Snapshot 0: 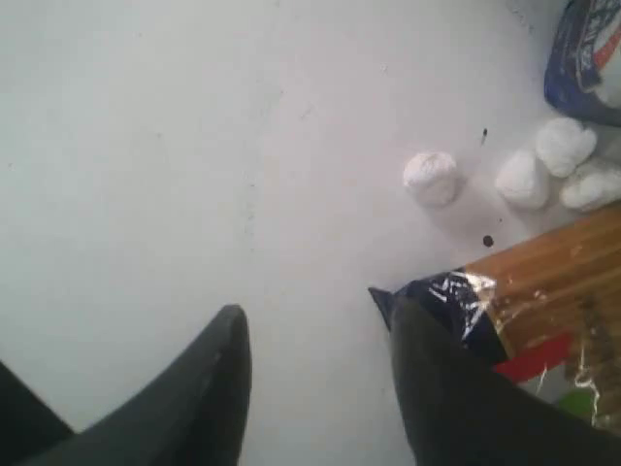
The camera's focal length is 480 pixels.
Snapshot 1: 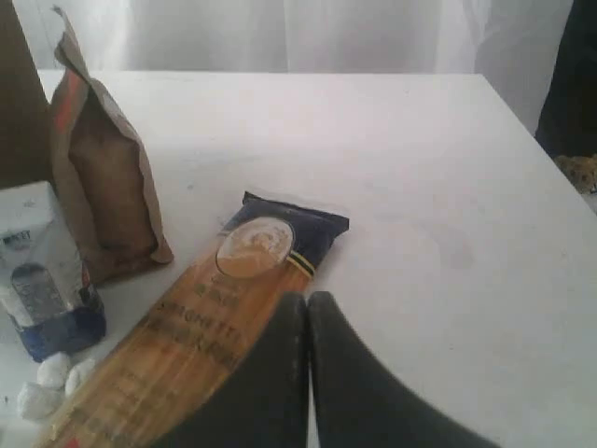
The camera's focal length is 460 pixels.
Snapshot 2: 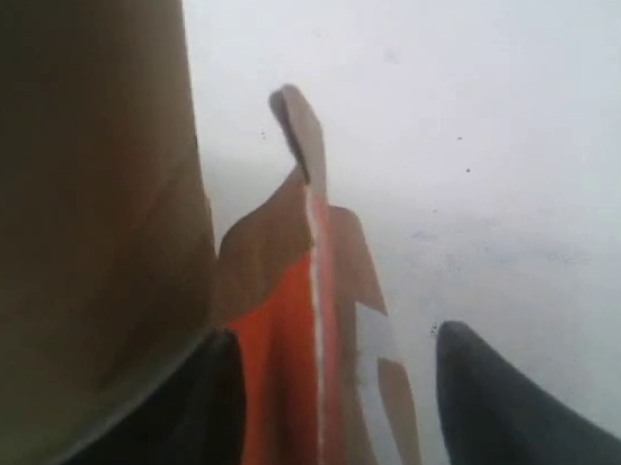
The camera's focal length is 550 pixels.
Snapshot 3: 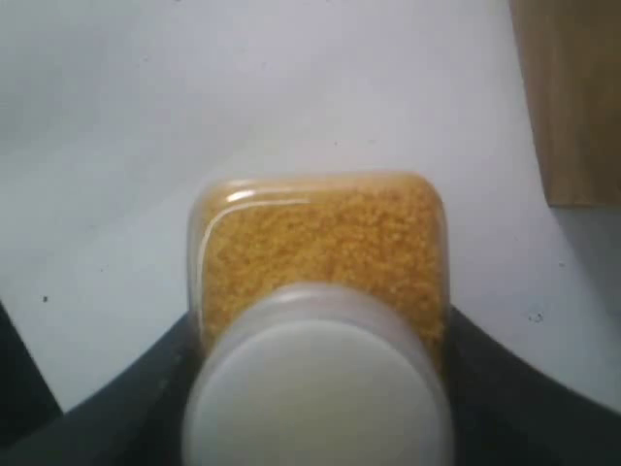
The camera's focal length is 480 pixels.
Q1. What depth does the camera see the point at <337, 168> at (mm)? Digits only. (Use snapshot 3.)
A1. 234

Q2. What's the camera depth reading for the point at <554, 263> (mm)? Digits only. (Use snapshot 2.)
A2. 295

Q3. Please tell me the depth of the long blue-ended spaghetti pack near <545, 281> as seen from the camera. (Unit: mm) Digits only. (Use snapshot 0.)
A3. 175

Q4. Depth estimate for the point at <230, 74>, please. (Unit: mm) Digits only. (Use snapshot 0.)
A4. 203

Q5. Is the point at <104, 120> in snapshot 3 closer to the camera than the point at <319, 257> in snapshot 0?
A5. no

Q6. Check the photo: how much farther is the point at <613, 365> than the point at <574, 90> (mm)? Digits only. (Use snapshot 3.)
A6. 30

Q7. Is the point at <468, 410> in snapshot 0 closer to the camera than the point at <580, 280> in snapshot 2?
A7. yes

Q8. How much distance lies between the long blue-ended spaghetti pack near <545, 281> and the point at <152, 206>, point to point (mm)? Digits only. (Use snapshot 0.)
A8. 160

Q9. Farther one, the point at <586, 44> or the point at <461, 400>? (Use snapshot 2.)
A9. point at <586, 44>

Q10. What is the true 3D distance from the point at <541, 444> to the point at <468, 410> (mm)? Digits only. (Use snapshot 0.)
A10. 12

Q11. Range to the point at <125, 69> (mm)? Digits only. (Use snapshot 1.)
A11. 800

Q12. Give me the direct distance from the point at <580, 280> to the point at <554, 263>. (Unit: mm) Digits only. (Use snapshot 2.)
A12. 15

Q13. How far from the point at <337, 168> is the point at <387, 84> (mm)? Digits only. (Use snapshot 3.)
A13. 47

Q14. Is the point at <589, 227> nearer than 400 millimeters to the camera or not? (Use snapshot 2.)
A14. yes

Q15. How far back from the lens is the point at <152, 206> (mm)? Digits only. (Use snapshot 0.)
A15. 210

